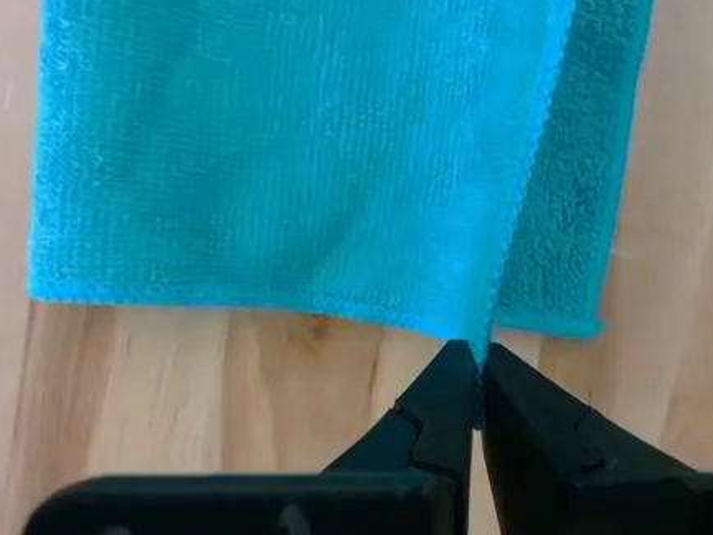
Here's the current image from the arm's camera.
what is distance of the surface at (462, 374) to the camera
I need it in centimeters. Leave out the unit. 8.6
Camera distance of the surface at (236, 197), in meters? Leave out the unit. 0.133
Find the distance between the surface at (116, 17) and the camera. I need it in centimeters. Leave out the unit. 12.3
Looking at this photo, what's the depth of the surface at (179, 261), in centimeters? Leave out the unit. 13.2
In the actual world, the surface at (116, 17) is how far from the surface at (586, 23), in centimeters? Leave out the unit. 11.2
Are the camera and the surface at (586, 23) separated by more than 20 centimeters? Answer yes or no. No.
